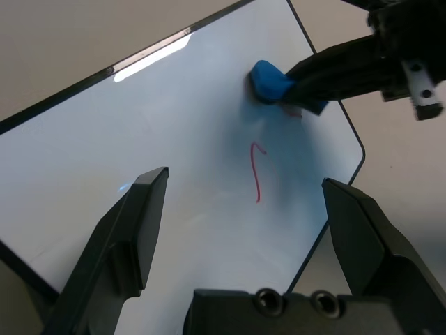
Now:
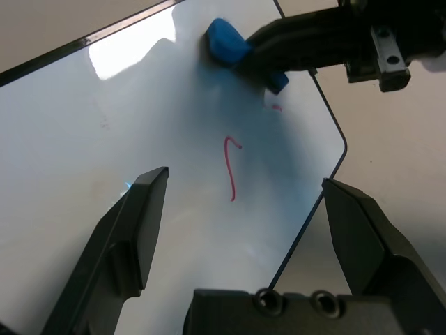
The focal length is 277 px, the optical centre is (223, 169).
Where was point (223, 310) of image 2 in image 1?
on the gripper
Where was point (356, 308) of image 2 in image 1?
on the gripper
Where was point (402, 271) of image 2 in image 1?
on the gripper
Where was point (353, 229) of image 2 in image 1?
on the gripper
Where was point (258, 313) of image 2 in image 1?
on the gripper
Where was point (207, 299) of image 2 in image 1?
on the gripper
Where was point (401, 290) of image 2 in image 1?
on the gripper
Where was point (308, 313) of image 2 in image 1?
on the gripper
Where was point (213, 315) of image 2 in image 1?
on the gripper
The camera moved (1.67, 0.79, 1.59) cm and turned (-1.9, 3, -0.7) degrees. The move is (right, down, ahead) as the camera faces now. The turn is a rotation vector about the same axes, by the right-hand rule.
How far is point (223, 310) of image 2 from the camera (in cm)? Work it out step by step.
In image 1: it moves with the camera, so can't triangulate
Depth by eye: about 5.7 cm
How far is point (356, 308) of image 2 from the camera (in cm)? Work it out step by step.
In image 1: it moves with the camera, so can't triangulate
Depth by eye: about 5.9 cm
